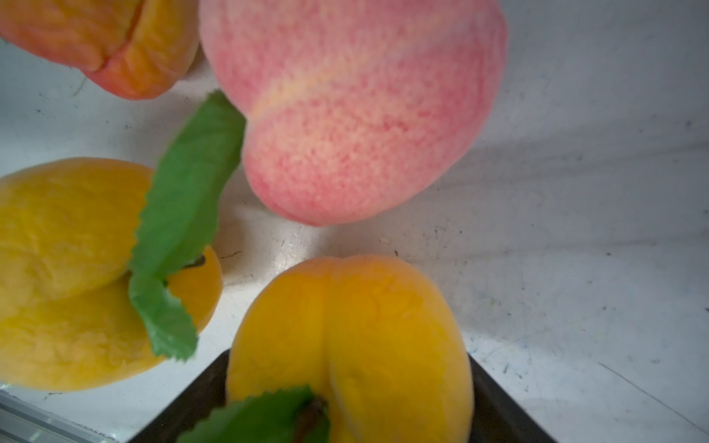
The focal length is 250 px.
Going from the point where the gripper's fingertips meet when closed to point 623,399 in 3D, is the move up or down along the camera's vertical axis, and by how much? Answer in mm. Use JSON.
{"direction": "down", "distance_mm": 23}

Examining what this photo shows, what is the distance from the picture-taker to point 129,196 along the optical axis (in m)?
0.087

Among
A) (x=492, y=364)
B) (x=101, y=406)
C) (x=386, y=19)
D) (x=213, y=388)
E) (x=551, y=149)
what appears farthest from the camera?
(x=101, y=406)

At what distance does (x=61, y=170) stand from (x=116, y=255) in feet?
0.098

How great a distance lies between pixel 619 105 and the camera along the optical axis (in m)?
0.090

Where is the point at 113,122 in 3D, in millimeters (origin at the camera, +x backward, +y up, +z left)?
(-128, 48, 120)

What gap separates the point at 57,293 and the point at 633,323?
0.208 m

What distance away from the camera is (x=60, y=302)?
0.239ft

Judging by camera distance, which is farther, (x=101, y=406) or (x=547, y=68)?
(x=101, y=406)

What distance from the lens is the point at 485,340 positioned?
0.116m

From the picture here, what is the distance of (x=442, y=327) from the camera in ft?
0.223

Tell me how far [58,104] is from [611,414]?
308 mm

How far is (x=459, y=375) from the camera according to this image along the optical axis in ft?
0.211

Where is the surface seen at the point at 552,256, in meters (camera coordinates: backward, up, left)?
(-0.104, -0.014, -0.087)

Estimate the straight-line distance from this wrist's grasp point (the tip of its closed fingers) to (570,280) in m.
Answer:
0.099

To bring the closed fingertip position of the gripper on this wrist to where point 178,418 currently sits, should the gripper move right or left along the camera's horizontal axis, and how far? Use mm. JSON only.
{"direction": "left", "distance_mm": 43}

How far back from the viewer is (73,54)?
0.076m

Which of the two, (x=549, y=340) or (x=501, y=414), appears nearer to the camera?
(x=501, y=414)

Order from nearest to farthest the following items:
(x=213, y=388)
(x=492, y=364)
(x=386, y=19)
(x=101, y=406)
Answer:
(x=386, y=19) < (x=213, y=388) < (x=492, y=364) < (x=101, y=406)

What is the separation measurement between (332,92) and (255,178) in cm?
2.7

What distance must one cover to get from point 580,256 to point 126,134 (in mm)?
218

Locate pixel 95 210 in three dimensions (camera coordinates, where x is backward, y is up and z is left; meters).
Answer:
(-0.079, 0.003, 0.079)

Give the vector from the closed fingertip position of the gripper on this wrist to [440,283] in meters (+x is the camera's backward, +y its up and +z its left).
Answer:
(-0.020, 0.024, -0.043)

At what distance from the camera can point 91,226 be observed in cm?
7.7

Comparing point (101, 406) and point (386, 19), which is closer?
point (386, 19)

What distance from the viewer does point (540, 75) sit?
0.302ft
